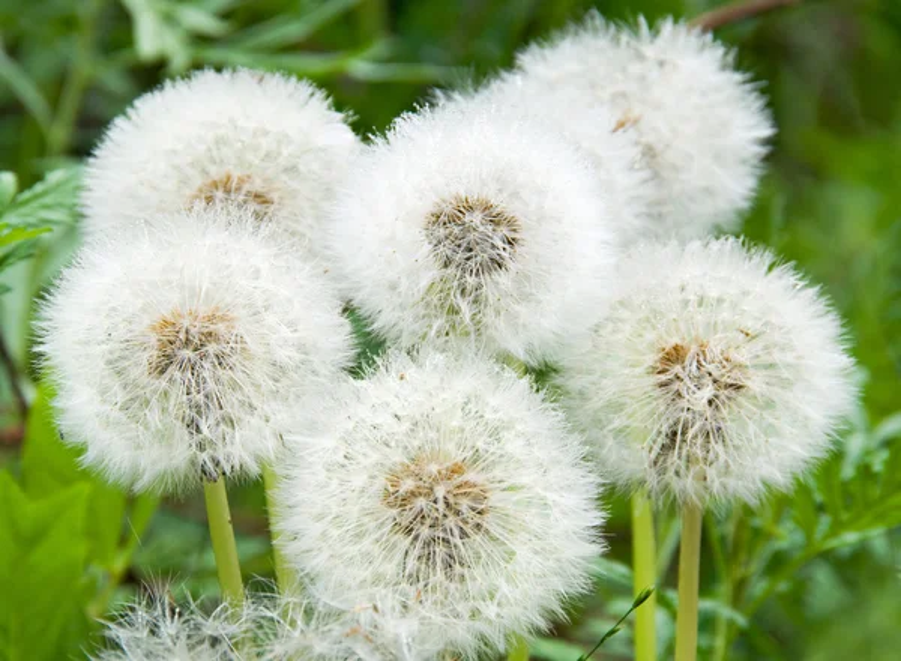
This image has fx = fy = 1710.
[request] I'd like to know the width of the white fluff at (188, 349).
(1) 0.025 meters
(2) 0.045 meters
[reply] (2)
